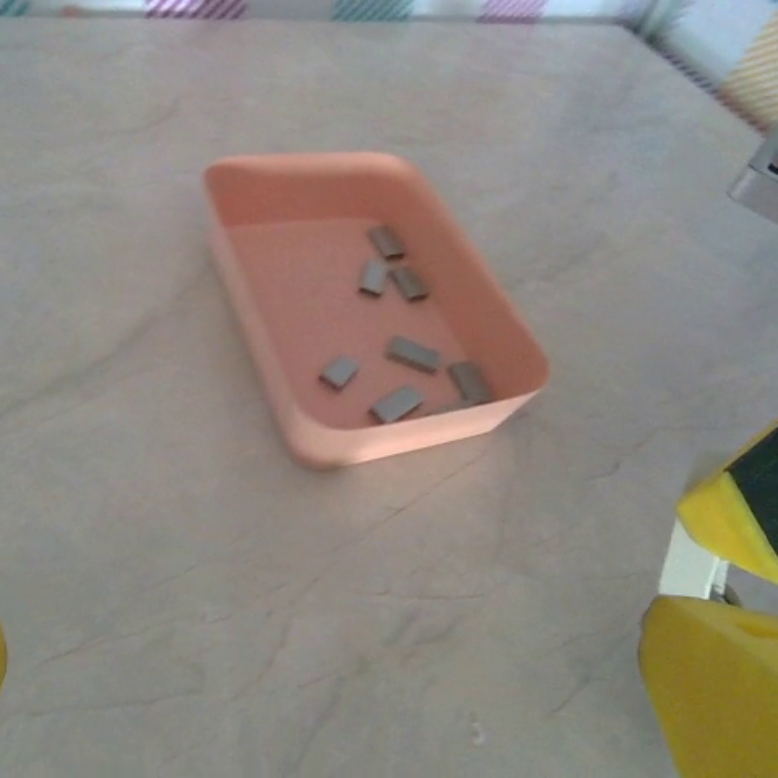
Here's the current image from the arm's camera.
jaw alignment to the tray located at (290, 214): left 15 mm, up 0 mm
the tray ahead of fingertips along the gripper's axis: 321 mm
